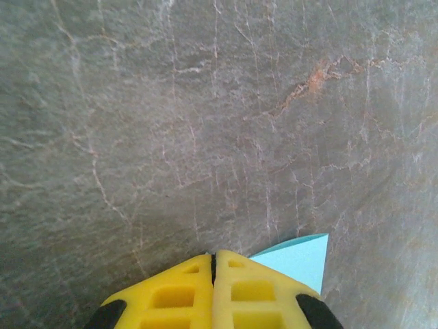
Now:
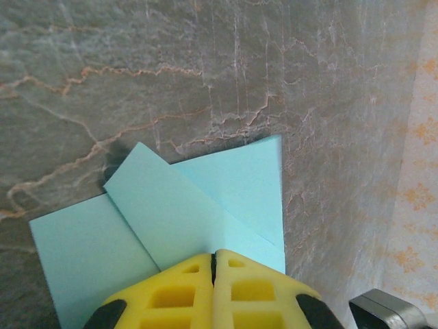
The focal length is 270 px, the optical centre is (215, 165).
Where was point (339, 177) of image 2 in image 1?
[379, 250]
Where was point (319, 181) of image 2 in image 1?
[356, 266]
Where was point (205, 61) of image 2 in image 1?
[242, 240]
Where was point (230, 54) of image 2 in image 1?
[263, 220]
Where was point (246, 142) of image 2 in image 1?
hidden
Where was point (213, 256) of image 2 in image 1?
on the gripper
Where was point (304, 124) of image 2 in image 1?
[337, 228]
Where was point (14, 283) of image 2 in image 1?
out of view
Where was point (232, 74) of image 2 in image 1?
[265, 234]
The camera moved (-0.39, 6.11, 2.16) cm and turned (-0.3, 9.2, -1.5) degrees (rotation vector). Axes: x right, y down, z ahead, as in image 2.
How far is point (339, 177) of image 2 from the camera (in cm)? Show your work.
In image 1: (379, 250)
Lens distortion: small
With the camera's turn undone = (379, 250) rotated by (0.3, -9.2, 1.5) degrees = (322, 245)
Shift in y = 245 - 177 = 68 px
Pixels from centre = 245 - 165 = 80 px
Depth = (focal length · move down - pixels from centre · move ahead) / shift = (270 · 6.11 - 80 · 2.16) / 68 = (1649.7 - 172.8) / 68 = 1476.9 / 68 = 21.7 cm
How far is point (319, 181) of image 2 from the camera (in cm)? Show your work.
In image 1: (356, 266)
Lens distortion: small
With the camera's turn undone = (356, 266) rotated by (0.3, -9.2, 1.5) degrees = (302, 261)
Shift in y = 261 - 181 = 80 px
Pixels from centre = 261 - 165 = 96 px
Depth = (focal length · move down - pixels from centre · move ahead) / shift = (270 · 6.11 - 96 · 2.16) / 80 = (1649.7 - 207.36) / 80 = 1442.34 / 80 = 18.0 cm
